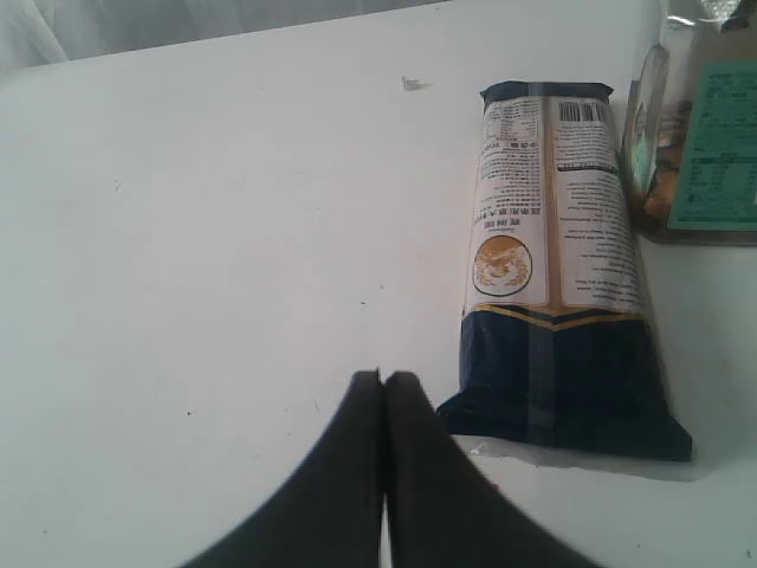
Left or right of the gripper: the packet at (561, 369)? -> right
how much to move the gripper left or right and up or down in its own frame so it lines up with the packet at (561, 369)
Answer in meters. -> right by 0.074 m and down by 0.055 m
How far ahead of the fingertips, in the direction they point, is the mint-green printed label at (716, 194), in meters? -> 0.184 m
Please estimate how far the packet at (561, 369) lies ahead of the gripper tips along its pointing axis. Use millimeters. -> 108 mm
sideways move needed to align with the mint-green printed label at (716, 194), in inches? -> right by 6.6 in
